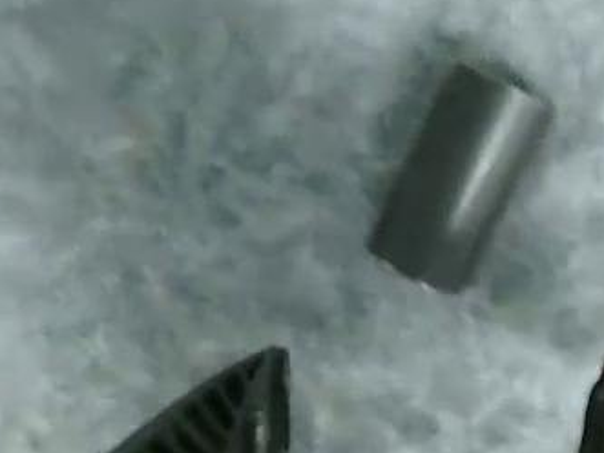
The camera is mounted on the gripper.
Q1. what depth is pixel x=106, y=280 at
Answer in m.
A1. The depth is 0.163 m.

Q2. Give the depth of pixel x=194, y=216 relative to the camera. Answer in m.
A2. 0.156 m from the camera.

Q3. Depth estimate for pixel x=39, y=291, please. Answer in m.
A3. 0.168 m or so.

Q4. Can you tell how far pixel x=398, y=200 is from the camera? Answer in m.
A4. About 0.132 m from the camera.

Q5. Find the distance between pixel x=106, y=280 and pixel x=559, y=247. Answer in m.
A5. Looks like 0.086 m.

Q6. Which of the two, pixel x=6, y=174 or pixel x=559, y=247, is further from the camera?
A6. Pixel x=6, y=174 lies farther out.

Q7. Work out how far pixel x=499, y=24 is from the camera's viewpoint. Answer in m.
A7. 0.134 m from the camera.

